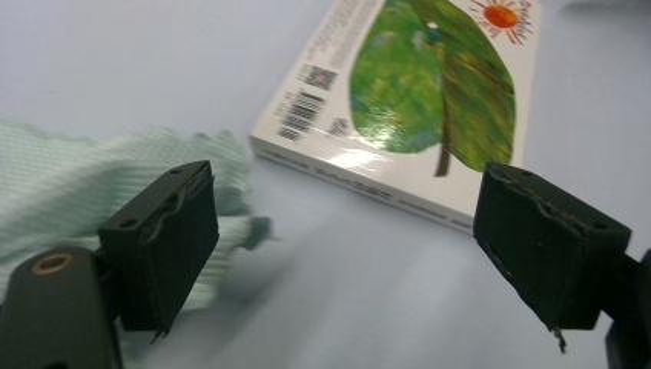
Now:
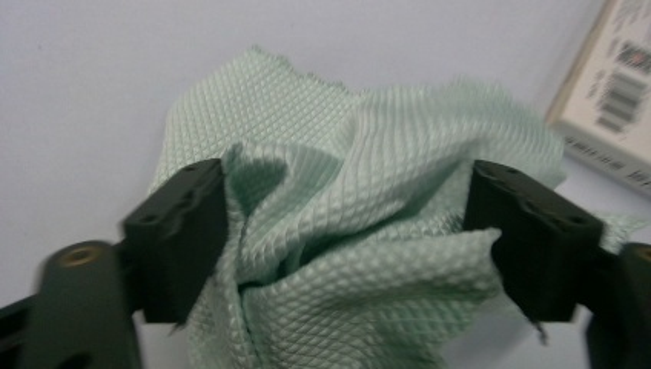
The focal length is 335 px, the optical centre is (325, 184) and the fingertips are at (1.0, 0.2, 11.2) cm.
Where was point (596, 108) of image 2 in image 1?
[281, 122]
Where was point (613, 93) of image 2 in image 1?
[297, 107]
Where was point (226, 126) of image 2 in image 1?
out of view
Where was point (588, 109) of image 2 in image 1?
[274, 125]
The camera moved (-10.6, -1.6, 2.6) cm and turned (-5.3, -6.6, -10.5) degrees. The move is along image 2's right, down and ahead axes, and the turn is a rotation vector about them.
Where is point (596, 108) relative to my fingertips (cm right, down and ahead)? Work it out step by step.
Same point in image 1: (281, 122)
Lens distortion: small
Without the rotation = (281, 122) rotated by (5.3, 6.6, 10.5) degrees = (334, 86)
Disparity in x = 334 - 596 = -262 px
Pixels from centre = 334 - 325 = 9 px
Depth = (focal length × move right - pixels from centre × move ahead) / disparity = (335 × (-10.6) - 9 × 2.6) / (-262) = (-3551 - 23.4) / (-262) = -3574.4 / (-262) = 13.6 cm
Right of the camera = (x - centre x) × depth / focal length = (596 - 325) × 13.6 / 335 = 11.0 cm
Down from the camera = (y - centre y) × depth / focal length = (108 - 184) × 13.6 / 335 = -3.1 cm
From the fingertips = (right, down, depth) - fingertips = (11.0, -3.1, 13.6) - (1.0, 0.2, 11.2) = (10.0, -3.3, 2.4) cm
Between the fingers? no
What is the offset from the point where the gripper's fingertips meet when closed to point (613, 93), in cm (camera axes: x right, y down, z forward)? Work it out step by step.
Same point in image 1: (297, 107)
Lens distortion: small
Without the rotation = (297, 107) rotated by (5.3, 6.6, 10.5) degrees = (353, 73)
Disparity in x = 353 - 613 = -260 px
Pixels from centre = 353 - 325 = 28 px
Depth = (focal length × move right - pixels from centre × move ahead) / disparity = (335 × (-10.6) - 28 × 2.6) / (-260) = (-3551 - 72.8) / (-260) = -3623.8 / (-260) = 13.9 cm
Right of the camera ≈ 12.1 cm
Down from the camera ≈ -3.9 cm
From the fingertips = (right, down, depth) - fingertips = (12.1, -3.9, 13.9) - (1.0, 0.2, 11.2) = (11.1, -4.1, 2.7) cm
Between the fingers? no
